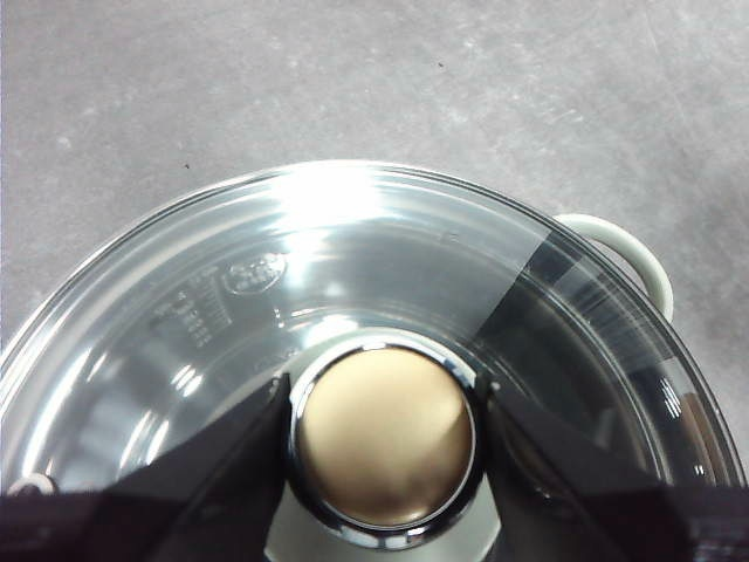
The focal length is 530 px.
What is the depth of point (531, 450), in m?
0.097
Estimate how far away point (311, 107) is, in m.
0.419
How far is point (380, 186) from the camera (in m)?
0.221
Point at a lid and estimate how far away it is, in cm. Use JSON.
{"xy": [269, 264], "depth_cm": 21.9}
